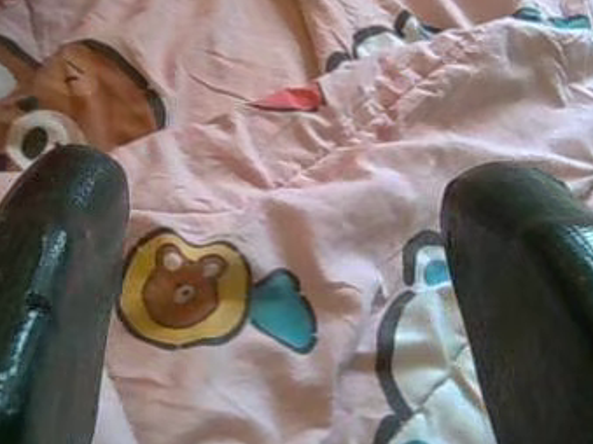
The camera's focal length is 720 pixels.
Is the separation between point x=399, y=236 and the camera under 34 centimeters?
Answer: no
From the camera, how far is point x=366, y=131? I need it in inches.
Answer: Somewhere near 19.2 inches.
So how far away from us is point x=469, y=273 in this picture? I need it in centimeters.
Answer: About 10.1 centimeters from the camera.
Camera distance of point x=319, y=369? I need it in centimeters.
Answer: The camera is 37.9 centimeters from point x=319, y=369.
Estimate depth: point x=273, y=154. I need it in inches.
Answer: The depth is 17.7 inches.
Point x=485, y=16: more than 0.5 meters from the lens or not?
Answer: yes
